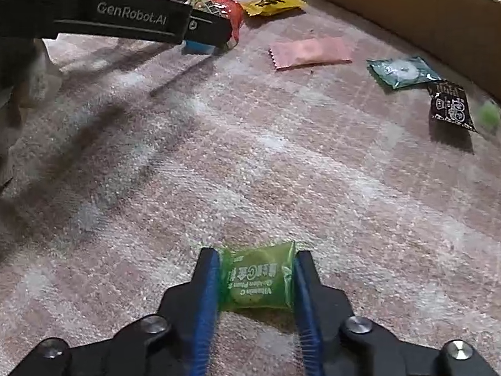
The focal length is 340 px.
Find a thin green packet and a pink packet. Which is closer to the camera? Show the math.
Thin green packet: at (256, 277), depth ≈ 11.7 cm
Pink packet: at (287, 55), depth ≈ 19.6 cm
Comparison: 11.7 < 19.6
Closer: thin green packet
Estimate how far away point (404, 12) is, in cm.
19.5
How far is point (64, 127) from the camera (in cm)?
16.9
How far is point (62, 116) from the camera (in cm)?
17.4
